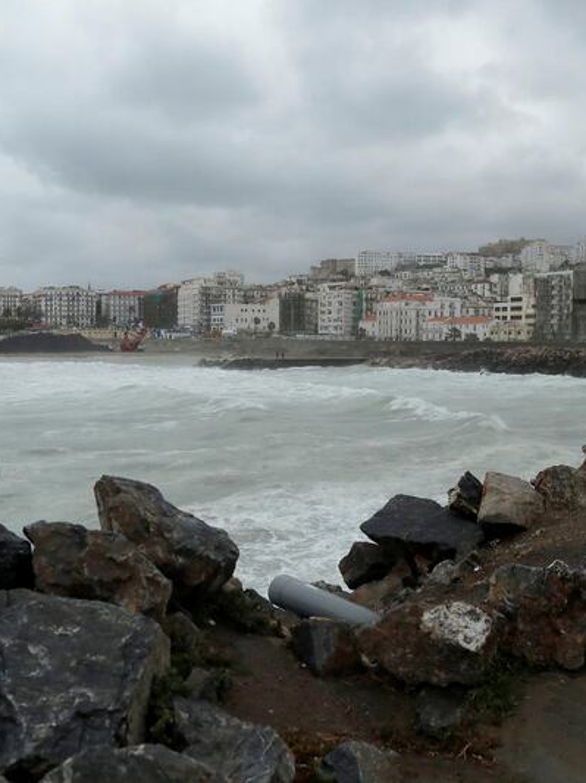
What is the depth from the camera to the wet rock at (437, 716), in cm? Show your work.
Edge pixels: (414, 713), (467, 713)
True size across the view ≈ 28.0 cm
Size in pixels = 467 − 414 = 53 px
Focal length ≈ 790 px
Distance = focal length × true size / size in pixels = 790 × 28.0 / 53 = 417.4 cm
